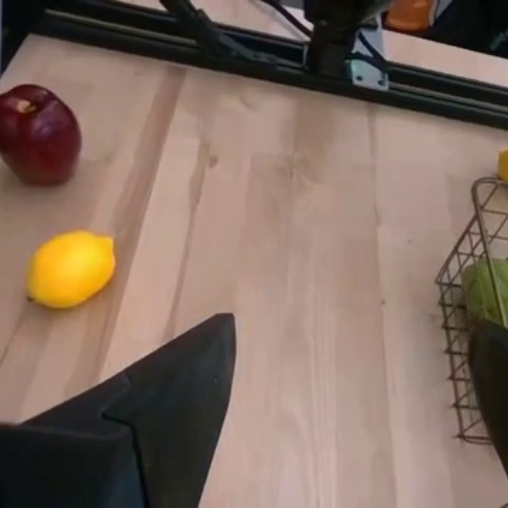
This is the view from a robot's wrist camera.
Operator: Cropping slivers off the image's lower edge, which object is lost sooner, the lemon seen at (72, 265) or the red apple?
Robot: The lemon
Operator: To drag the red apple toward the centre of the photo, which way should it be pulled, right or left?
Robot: Right
